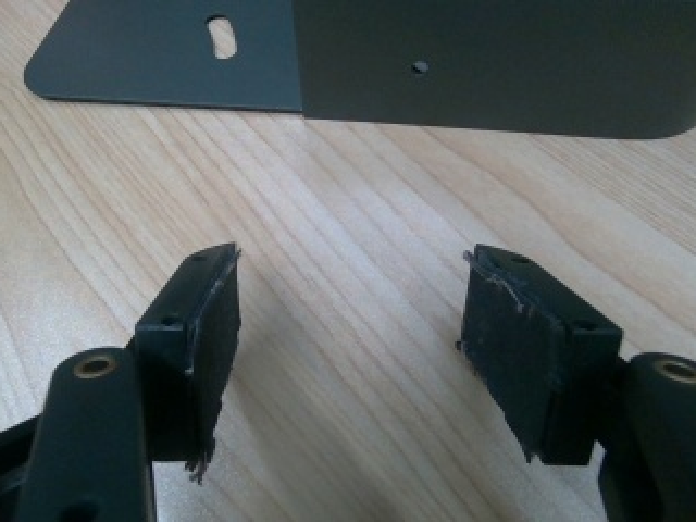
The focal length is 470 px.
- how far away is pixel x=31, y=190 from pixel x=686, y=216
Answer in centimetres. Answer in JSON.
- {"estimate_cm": 17.9}
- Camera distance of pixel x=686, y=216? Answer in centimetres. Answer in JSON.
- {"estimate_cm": 12.7}
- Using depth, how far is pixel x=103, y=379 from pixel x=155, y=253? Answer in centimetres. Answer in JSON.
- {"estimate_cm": 7.0}
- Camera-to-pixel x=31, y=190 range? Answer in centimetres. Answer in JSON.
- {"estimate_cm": 13.2}
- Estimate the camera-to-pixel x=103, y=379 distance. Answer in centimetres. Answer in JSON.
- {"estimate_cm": 5.7}
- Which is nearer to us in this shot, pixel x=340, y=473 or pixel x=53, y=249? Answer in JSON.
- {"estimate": "pixel x=340, y=473"}
